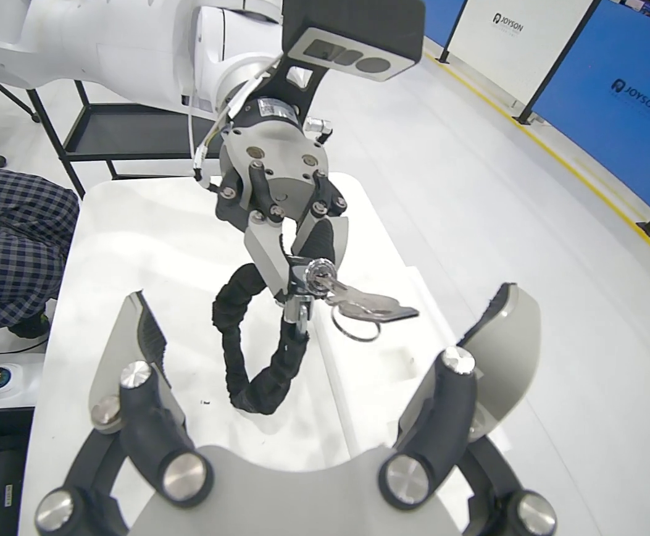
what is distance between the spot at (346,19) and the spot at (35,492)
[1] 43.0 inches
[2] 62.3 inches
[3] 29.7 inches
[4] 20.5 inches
4
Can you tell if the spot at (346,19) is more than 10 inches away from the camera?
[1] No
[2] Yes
1
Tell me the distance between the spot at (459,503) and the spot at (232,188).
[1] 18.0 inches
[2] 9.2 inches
1
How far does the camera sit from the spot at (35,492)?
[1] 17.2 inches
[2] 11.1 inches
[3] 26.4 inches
2
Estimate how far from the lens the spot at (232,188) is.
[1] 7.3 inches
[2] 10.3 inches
1
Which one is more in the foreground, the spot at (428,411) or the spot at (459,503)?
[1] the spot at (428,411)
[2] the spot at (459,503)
1
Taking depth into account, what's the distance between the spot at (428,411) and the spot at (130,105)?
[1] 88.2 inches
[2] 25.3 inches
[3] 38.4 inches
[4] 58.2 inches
4
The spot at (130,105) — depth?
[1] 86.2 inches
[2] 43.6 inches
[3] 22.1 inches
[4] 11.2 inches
2
